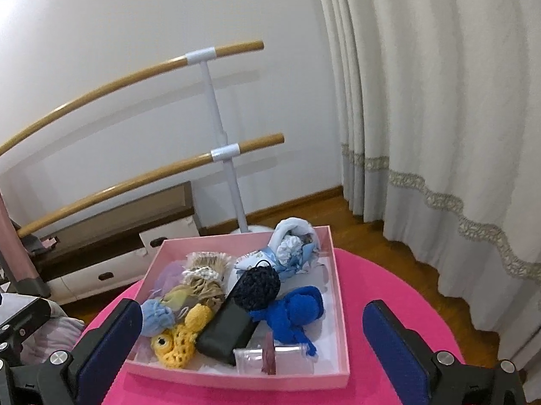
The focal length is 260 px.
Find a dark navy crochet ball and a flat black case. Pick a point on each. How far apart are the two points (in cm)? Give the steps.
Dark navy crochet ball: pixel (257, 286), depth ≈ 29.8 cm
Flat black case: pixel (225, 329), depth ≈ 29.5 cm
Gap across the image ≈ 6.4 cm
Depth gap = 29.8 - 29.5 = 0.3 cm
Distance = √(gap across the image² + depth gap²) = √(6.4² + 0.3²) = 6.4 cm
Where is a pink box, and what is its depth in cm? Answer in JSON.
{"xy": [241, 379], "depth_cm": 22.8}
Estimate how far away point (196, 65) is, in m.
1.135
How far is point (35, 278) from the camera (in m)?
1.069
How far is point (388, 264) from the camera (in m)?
1.222
